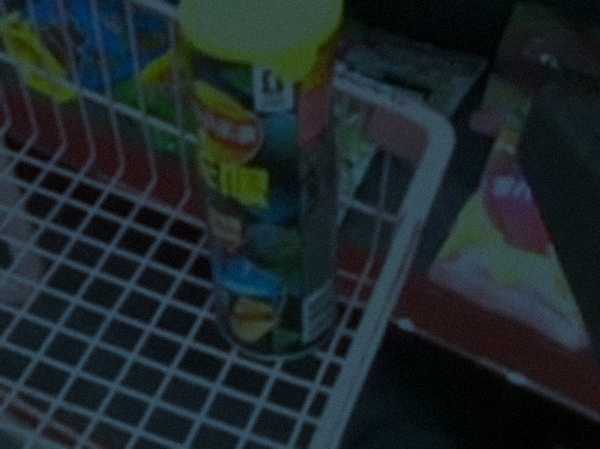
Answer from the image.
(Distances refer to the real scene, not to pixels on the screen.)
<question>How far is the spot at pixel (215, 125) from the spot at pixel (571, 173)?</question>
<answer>~31.8cm.</answer>
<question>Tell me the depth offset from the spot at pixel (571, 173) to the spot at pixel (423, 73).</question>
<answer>~75.7cm.</answer>
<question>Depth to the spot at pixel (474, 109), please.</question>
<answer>~86.2cm.</answer>
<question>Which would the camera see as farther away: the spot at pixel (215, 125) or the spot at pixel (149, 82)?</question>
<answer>The spot at pixel (149, 82).</answer>
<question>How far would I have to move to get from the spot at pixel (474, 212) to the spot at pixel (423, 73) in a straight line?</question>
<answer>~16.9cm.</answer>
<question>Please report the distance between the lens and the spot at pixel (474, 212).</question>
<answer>~76.8cm.</answer>
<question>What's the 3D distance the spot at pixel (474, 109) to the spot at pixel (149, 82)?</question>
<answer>~27.0cm.</answer>
